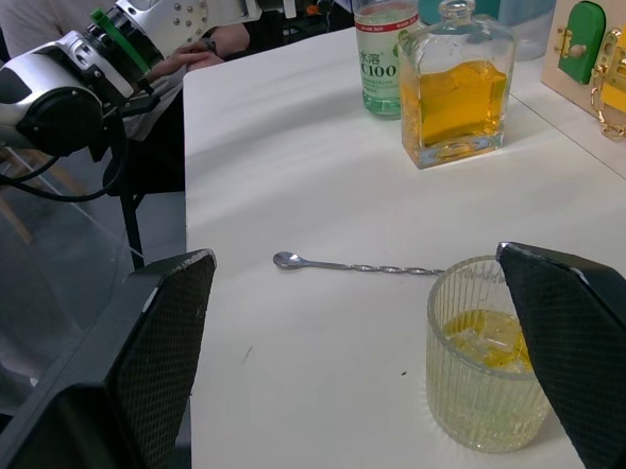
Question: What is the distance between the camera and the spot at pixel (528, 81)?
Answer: 19.2 inches

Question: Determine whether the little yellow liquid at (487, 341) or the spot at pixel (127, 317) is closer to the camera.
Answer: the spot at pixel (127, 317)

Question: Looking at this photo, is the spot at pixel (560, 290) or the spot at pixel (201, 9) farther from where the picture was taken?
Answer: the spot at pixel (201, 9)

